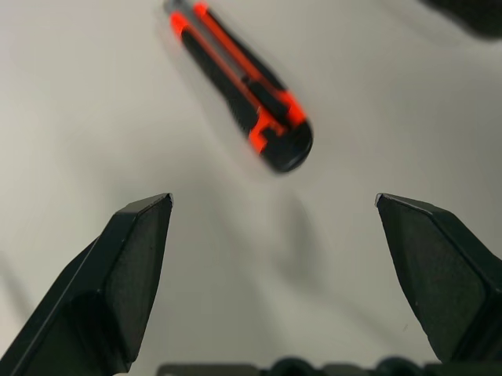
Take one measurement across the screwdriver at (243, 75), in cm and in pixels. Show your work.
True size ≈ 3.5 cm
Opposite edges: (219, 92), (262, 63)
Apparent size = √((262 - 219)² + (92 - 63)²) = 52 px
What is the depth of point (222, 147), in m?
0.189
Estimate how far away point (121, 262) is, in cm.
6.5
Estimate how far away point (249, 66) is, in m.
0.197
